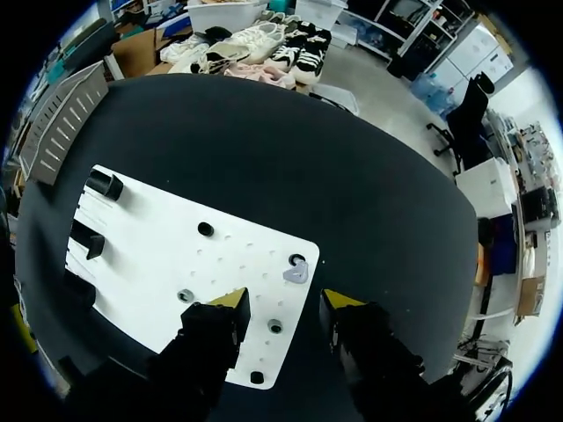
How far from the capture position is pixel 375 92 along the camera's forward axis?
4.539ft

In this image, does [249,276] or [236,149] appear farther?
[236,149]

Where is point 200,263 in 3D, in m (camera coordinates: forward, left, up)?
(0.143, 0.072, -0.036)

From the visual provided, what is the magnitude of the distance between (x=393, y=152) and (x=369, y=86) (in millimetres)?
1886

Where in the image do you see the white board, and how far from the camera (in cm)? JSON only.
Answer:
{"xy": [167, 256], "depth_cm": 13.9}

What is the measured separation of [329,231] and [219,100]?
205 mm

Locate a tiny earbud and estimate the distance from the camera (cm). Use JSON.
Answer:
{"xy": [296, 272], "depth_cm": 12.4}

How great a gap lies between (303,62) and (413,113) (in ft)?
5.891

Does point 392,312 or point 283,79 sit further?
point 283,79

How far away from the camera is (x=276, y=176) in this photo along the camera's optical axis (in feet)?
0.585

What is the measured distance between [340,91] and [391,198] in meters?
1.481

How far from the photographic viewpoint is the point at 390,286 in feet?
0.581

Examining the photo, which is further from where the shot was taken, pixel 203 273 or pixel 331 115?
pixel 331 115

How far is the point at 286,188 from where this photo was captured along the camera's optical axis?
0.178m

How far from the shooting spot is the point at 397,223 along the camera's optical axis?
7.63 inches

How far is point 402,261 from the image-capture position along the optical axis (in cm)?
18.6

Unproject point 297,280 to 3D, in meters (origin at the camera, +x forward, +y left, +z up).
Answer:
(0.123, -0.008, -0.041)

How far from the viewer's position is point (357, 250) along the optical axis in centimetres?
17.8

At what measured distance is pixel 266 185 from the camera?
0.175 m
